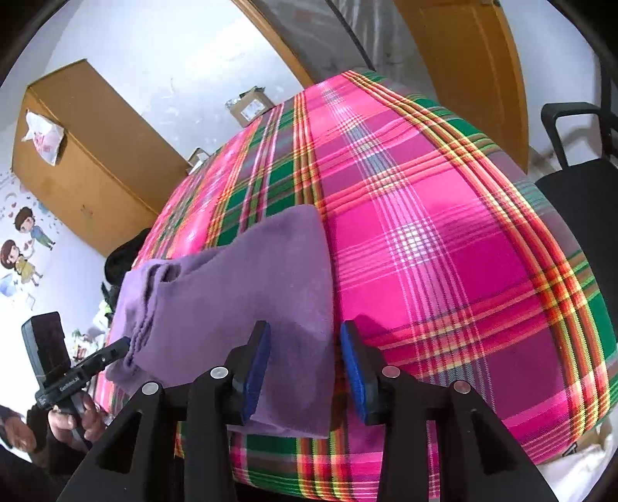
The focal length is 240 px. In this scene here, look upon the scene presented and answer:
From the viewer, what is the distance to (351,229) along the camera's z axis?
0.557ft

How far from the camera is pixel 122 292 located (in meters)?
0.343

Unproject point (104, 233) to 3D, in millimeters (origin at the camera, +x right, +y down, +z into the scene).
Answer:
(-1386, -218, 1169)

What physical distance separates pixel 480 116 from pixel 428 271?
126.2cm

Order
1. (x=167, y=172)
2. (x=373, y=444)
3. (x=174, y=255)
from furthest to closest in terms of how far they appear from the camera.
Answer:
(x=167, y=172)
(x=174, y=255)
(x=373, y=444)

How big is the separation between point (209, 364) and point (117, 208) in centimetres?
142.5

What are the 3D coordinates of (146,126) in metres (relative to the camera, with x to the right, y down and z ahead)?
(-1.093, -0.935, 1.125)

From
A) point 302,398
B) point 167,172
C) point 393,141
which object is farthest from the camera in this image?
point 167,172

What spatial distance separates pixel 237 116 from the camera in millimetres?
1115

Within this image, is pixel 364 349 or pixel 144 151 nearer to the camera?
pixel 364 349

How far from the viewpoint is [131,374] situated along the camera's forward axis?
0.198m

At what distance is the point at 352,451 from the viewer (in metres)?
0.090

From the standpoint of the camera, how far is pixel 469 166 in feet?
0.452

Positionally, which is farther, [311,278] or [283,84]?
[283,84]

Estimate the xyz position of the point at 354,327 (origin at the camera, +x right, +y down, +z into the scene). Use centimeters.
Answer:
(2.2, 3.0, 11.1)

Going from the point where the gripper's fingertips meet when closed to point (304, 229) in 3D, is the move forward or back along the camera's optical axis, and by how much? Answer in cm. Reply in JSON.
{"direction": "forward", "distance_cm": 3.2}

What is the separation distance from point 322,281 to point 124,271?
1115 millimetres

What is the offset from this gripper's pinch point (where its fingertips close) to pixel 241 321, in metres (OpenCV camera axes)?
(-0.047, 0.002, 0.027)

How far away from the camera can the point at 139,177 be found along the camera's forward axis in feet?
3.433

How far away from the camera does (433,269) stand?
0.120 m

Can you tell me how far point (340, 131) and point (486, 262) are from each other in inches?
9.55

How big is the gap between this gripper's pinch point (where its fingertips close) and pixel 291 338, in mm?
12

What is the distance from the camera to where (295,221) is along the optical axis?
166 mm

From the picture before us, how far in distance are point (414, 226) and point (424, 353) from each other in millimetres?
81

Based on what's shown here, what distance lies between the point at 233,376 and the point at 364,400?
0.048 meters

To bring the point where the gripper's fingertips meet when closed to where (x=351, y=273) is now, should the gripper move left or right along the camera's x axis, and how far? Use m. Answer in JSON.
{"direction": "right", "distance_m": 0.026}

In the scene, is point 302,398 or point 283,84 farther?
point 283,84
